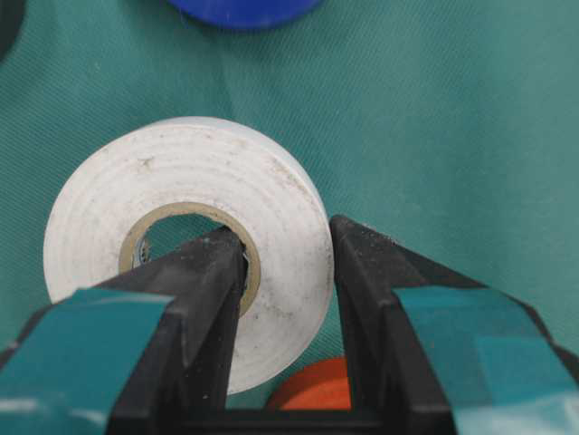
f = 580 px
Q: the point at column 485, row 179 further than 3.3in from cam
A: Yes.
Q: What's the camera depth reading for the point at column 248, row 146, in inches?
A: 5.3in.
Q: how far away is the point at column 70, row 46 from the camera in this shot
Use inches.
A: 8.0in.
